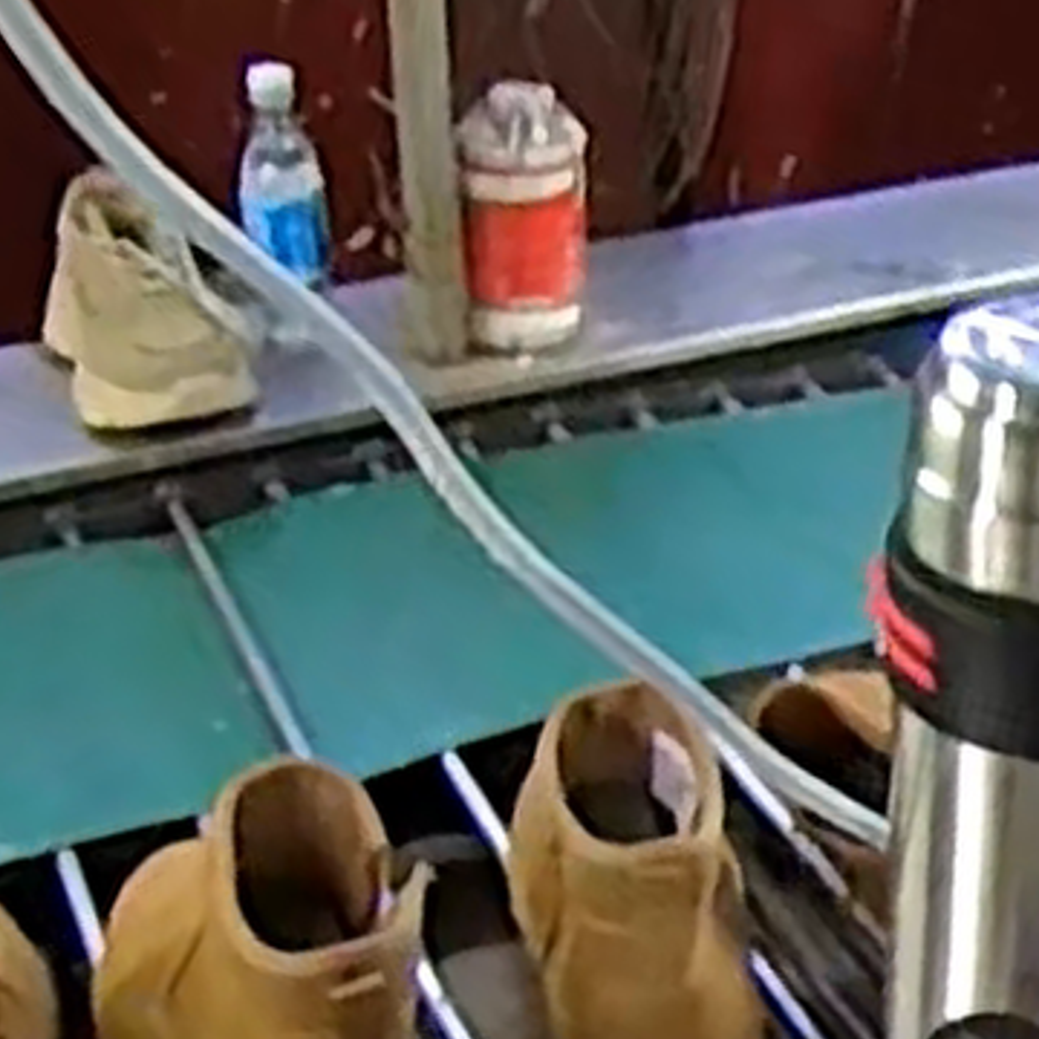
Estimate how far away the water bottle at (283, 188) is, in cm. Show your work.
Edges: (275, 60), (286, 272)
Real size ~ 15.3 cm
Apparent size = sqrt((286 - 275)**2 + (272 - 60)**2) = 212 px
Focal length ~ 2150 px
Depth = focal length * real size / apparent size = 2150 * 15.3 / 212 = 155.2 cm
